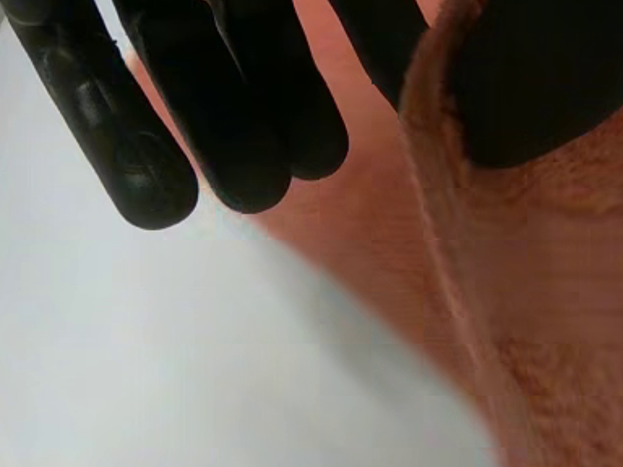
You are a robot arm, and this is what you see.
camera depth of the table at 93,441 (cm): 29
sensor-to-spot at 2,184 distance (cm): 47
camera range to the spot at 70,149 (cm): 41
